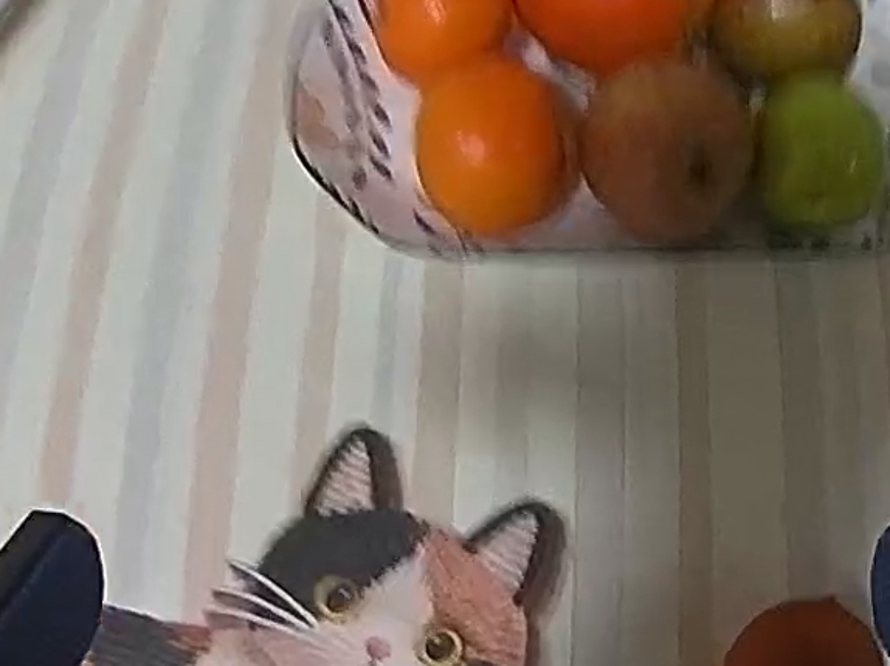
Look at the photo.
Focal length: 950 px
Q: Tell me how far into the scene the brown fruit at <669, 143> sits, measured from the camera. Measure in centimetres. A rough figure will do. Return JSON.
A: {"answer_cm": 31}
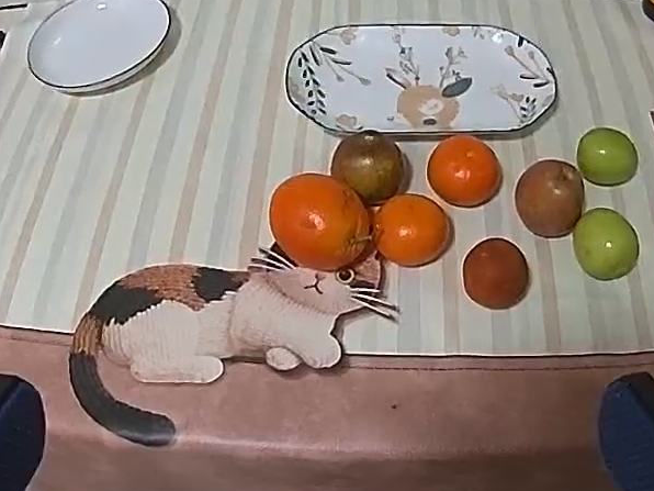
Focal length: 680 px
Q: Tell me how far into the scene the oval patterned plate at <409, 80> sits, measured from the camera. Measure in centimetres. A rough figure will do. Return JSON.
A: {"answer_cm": 70}
